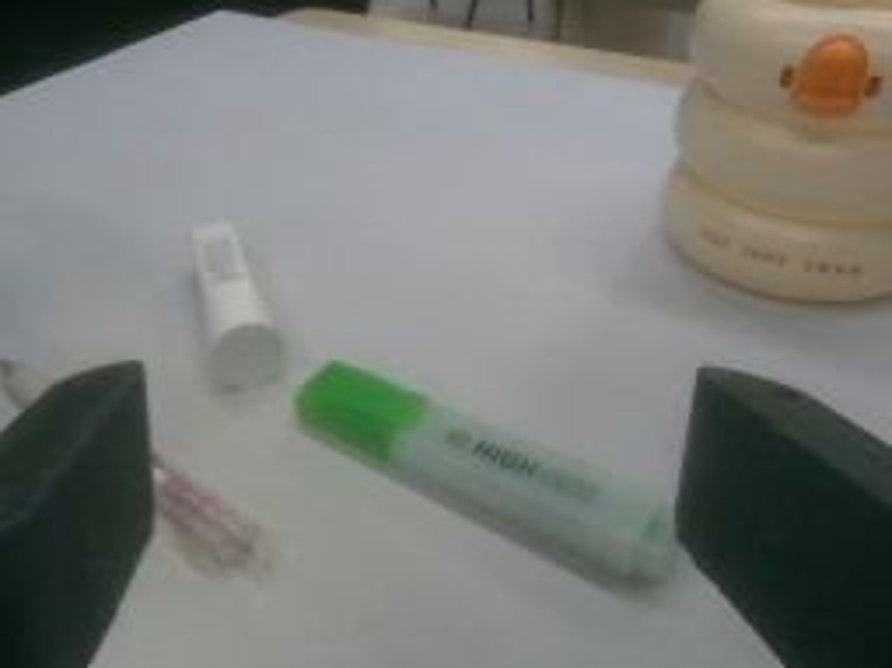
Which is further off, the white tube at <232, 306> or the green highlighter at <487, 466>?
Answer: white tube
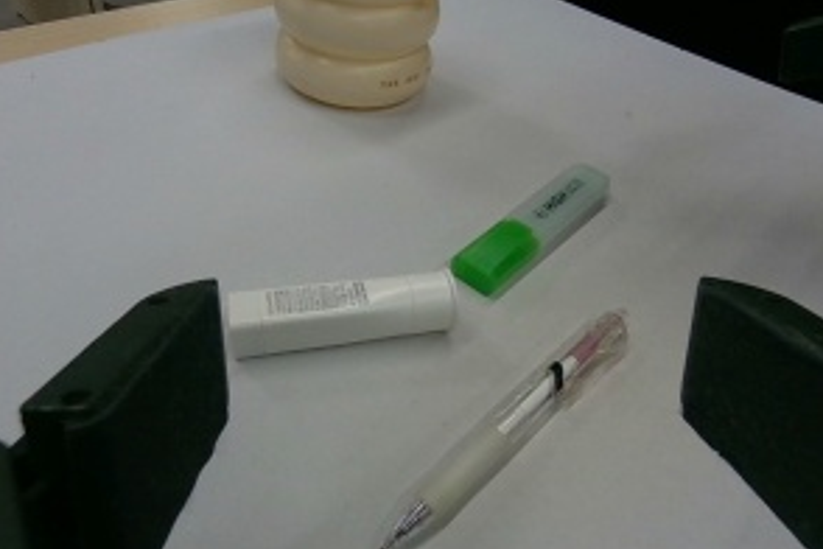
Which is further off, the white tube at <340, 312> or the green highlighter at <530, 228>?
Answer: green highlighter
